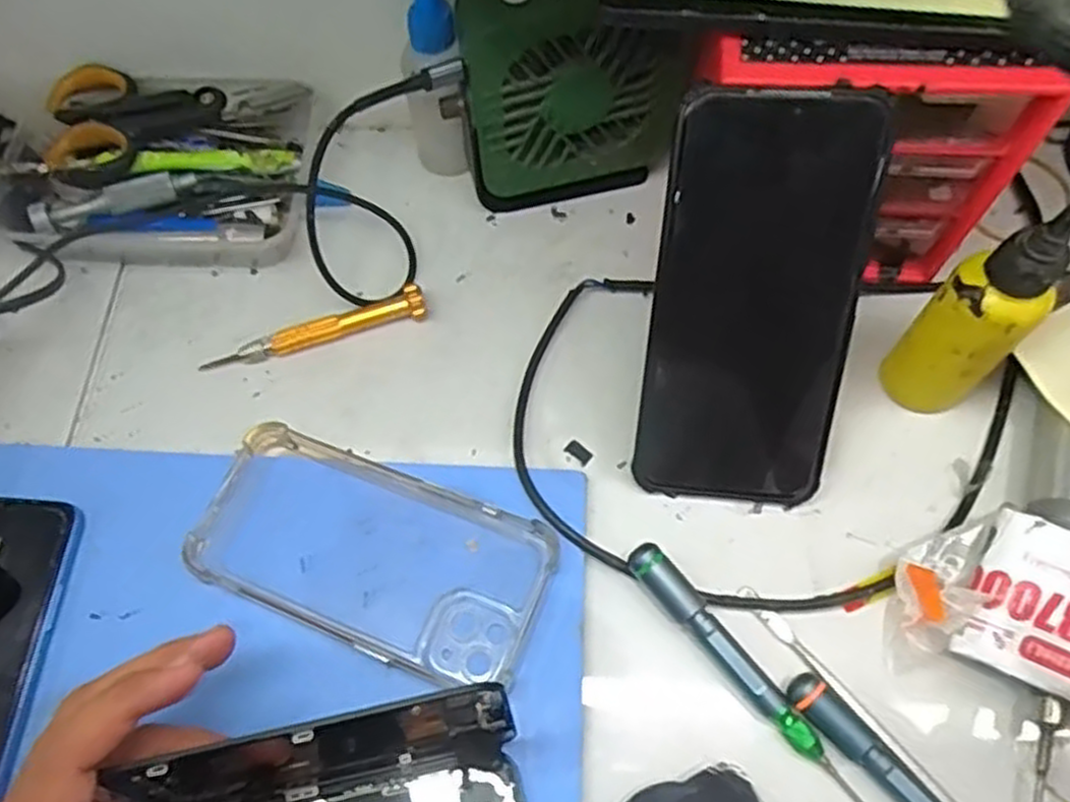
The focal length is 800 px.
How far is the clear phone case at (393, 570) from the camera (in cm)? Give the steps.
Edges: (212, 498), (532, 627)
Actual size across the line of sight ≈ 14.9 cm
Apparent size = sqrt((532 - 212)^2 + (627 - 498)^2) = 345 px
Distance from the camera = focal length * actual size / apparent size = 800 * 14.9 / 345 = 34.6 cm
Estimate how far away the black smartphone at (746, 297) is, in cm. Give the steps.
Edges: (783, 89), (730, 499)
Actual size across the line of sight ≈ 16.6 cm
Apparent size = sqrt((783 - 730)^2 + (499 - 89)^2) = 413 px
Distance from the camera = focal length * actual size / apparent size = 800 * 16.6 / 413 = 32.2 cm
